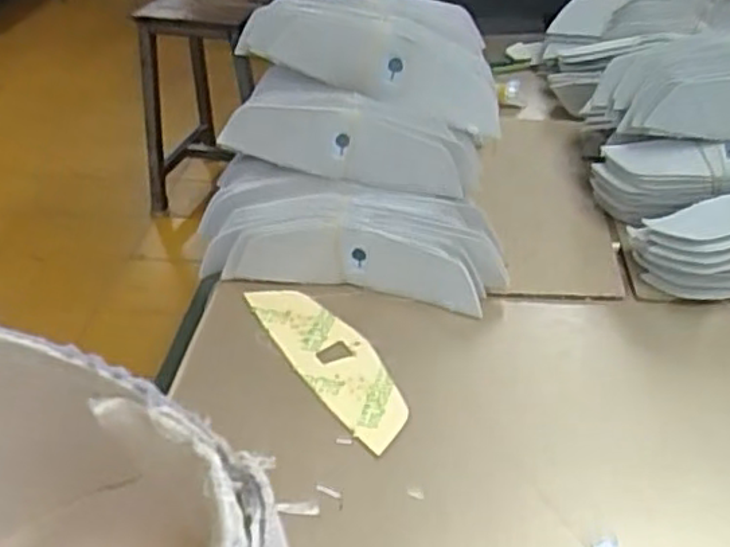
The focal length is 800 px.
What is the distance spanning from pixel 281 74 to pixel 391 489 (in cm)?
35.2

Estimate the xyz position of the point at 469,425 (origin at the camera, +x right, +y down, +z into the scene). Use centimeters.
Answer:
(6.6, 9.5, 49.5)

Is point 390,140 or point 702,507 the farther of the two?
point 390,140

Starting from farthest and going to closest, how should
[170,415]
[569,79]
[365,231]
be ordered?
1. [569,79]
2. [365,231]
3. [170,415]

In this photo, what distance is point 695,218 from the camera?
588 millimetres

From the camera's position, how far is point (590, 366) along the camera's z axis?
0.534 metres

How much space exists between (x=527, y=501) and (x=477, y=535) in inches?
1.40

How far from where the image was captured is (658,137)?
640 mm

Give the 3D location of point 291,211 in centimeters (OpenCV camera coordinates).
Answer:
(-5.7, -4.8, 62.1)

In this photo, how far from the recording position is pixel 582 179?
2.388 feet

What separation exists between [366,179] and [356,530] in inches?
11.38

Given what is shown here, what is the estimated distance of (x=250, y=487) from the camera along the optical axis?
0.425 feet

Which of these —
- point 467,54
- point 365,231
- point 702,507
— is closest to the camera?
point 702,507

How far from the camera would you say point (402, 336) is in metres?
0.574

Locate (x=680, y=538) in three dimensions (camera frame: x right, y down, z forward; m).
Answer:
(0.173, 0.146, 0.424)

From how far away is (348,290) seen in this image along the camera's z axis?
61.7 centimetres

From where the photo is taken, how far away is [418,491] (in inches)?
18.07

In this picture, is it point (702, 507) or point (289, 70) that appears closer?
point (702, 507)

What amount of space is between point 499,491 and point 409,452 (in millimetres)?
61

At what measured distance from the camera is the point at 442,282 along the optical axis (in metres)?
0.591

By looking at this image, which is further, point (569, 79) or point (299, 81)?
point (569, 79)

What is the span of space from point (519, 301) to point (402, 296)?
9.0 centimetres

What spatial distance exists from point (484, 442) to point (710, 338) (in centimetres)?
19.7
